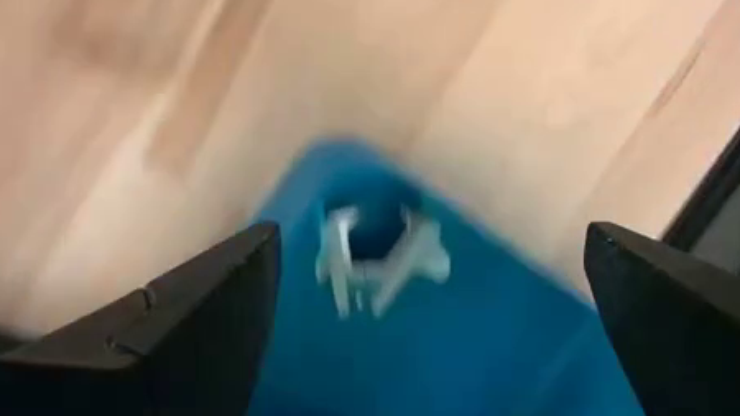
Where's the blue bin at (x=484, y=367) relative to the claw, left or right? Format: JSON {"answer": "right"}
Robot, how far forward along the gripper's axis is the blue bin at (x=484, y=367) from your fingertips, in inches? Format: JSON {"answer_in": 4.5}
